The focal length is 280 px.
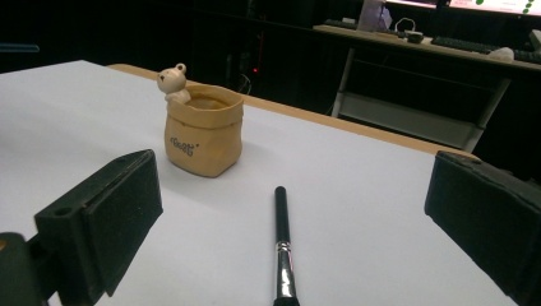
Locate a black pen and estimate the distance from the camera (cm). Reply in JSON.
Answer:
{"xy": [281, 235], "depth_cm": 21.9}

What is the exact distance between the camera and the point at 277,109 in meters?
0.539

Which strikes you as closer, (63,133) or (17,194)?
(17,194)

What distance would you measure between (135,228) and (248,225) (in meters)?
0.170

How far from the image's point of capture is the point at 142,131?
1.194ft

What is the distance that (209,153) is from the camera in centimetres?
27.5

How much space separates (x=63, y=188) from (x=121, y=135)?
0.109 meters

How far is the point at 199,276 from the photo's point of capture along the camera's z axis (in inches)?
7.61

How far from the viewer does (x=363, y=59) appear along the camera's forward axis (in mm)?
1581

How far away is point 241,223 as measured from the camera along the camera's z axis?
0.240 m

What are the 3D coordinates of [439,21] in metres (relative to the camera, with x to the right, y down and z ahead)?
(0.908, -0.704, 1.472)

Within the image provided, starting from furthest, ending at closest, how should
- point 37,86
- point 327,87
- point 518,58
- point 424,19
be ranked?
point 327,87 > point 424,19 > point 518,58 > point 37,86

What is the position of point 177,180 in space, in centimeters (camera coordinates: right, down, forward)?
(-9.4, 2.9, 28.4)

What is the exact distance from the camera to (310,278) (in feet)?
0.657

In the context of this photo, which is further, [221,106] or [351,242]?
[221,106]

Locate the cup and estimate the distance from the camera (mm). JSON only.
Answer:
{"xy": [203, 131], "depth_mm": 263}

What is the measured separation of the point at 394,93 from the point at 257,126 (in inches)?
55.41

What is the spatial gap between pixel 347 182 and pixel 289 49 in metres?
1.495

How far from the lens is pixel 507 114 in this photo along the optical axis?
4.850 feet
